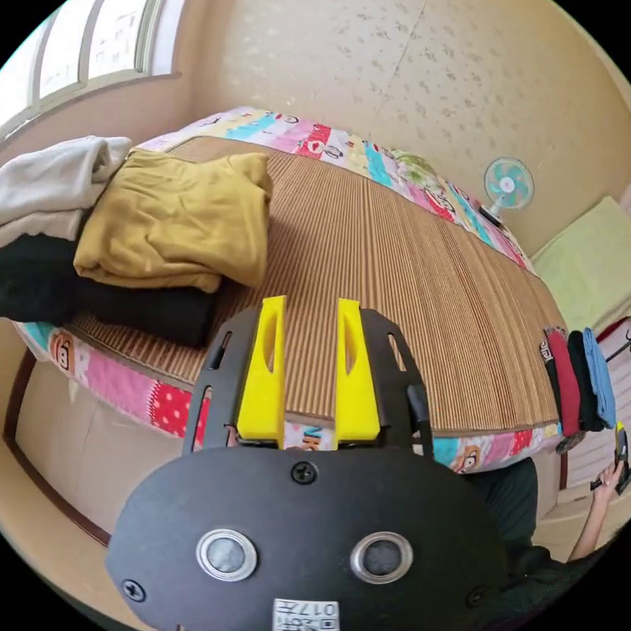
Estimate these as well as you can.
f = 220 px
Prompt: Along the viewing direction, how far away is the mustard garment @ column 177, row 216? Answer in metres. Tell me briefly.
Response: The camera is 0.236 metres from the mustard garment @ column 177, row 216.

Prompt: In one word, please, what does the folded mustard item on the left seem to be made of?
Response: Fabric

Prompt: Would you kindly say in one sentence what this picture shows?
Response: It shows a wide-angle view of a bedroom, with a gripper in front of a bed that has folded clothes on it.

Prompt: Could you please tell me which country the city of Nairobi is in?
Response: Nairobi is in Kenya.

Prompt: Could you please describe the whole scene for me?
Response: A black gripper with two yellow fingers is held over a bed covered with a brown striped mat and a colourful patterned sheet. Folded clothes are stacked on the left, and more clothes are at the right edge of the bed. A small fan stands near the patterned wall, and there is a window at the upper left.

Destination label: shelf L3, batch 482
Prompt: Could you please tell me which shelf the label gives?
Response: The label gives shelf L3.

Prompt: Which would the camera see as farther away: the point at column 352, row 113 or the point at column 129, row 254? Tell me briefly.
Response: The point at column 352, row 113 is the farther one.

